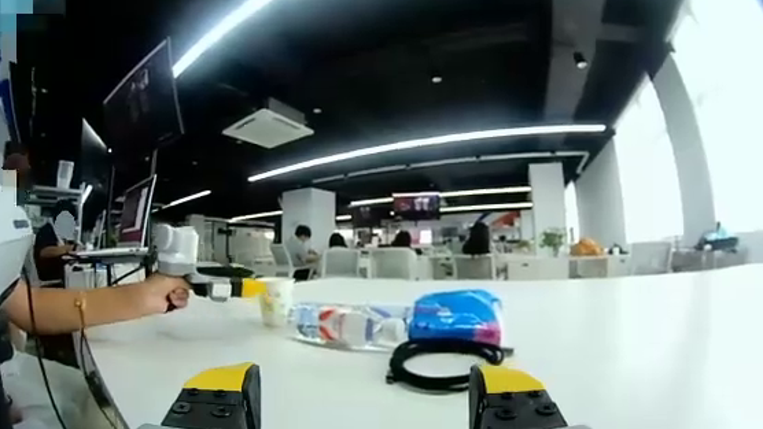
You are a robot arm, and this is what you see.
is the bottle over 9.7 centimeters wide
1) No 2) Yes
1)
Checking: how far is the blue soft packet from my camera right now?
1) 38.4 centimeters 2) 13.0 centimeters 3) 66.2 centimeters 4) 22.3 centimeters
1)
I'm trying to figure out if the bottle or the cup seen at [275, 302] is closer to the camera. Which?
1) the bottle 2) the cup
1)
Find the real distance, not the image one, between the bottle seen at [339, 326] and the cup seen at [275, 302].
1) 1.6 centimeters 2) 16.9 centimeters 3) 3.5 centimeters 4) 7.7 centimeters
2)
